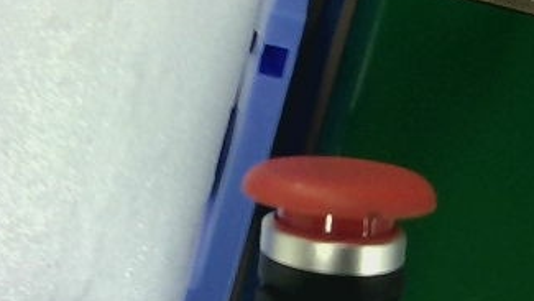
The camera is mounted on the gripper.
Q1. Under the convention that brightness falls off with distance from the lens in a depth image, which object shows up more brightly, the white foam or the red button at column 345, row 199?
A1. The red button.

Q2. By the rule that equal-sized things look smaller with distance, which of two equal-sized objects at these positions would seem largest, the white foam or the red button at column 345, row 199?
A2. The red button.

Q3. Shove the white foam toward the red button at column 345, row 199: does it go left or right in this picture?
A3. Right.

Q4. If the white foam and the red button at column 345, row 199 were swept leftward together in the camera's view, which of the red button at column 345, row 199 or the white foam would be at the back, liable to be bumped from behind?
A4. The red button.

